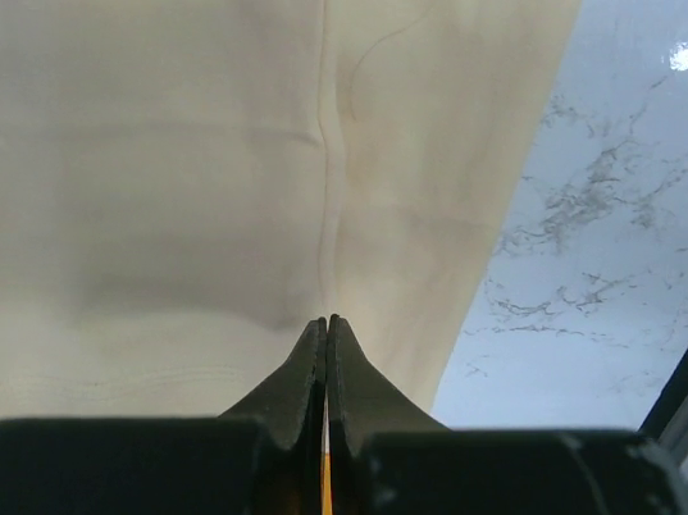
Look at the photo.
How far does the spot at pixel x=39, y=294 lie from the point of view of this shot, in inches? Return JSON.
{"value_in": 6.7}
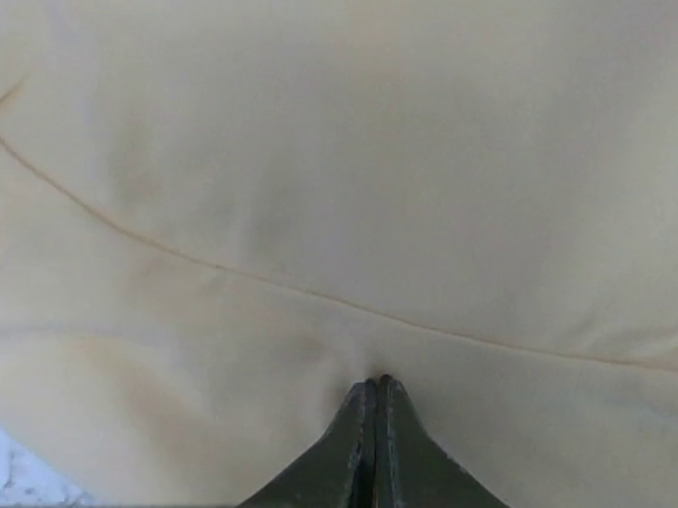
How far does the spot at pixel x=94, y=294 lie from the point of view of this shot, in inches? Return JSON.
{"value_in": 6.5}
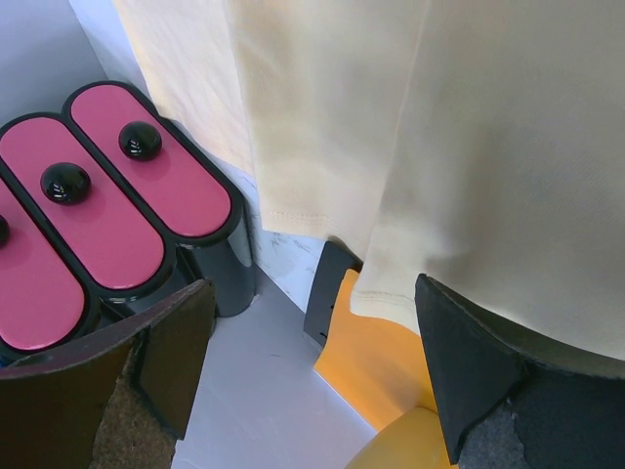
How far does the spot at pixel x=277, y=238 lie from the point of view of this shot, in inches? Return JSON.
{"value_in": 11.8}
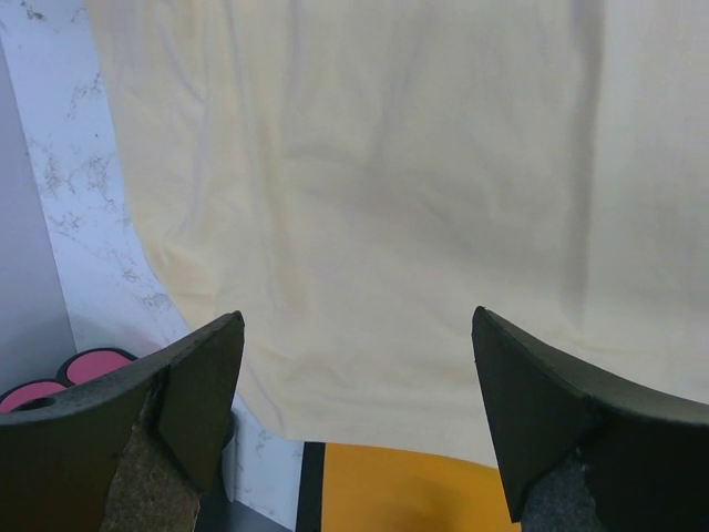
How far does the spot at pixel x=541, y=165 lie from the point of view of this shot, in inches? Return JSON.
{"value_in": 8.7}
